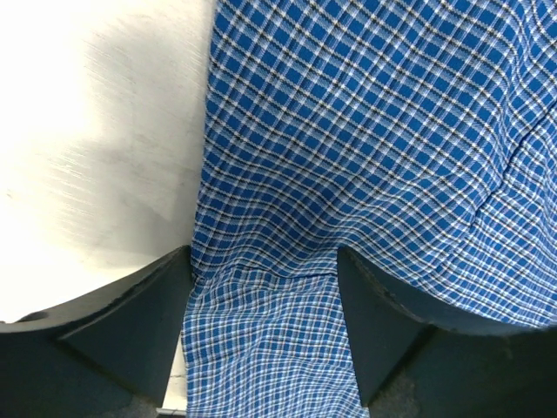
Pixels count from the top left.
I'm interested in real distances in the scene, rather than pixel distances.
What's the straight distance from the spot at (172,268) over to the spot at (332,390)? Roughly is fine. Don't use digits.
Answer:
Fourteen centimetres
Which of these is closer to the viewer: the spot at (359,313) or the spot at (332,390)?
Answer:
The spot at (359,313)
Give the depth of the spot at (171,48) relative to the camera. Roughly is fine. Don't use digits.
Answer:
Ten centimetres
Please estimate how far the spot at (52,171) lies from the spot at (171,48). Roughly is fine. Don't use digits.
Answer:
Six centimetres
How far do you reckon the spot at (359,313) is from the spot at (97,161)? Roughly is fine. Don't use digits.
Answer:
Ten centimetres
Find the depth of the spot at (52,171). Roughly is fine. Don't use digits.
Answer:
Twelve centimetres
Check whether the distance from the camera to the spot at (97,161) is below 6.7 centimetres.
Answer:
No
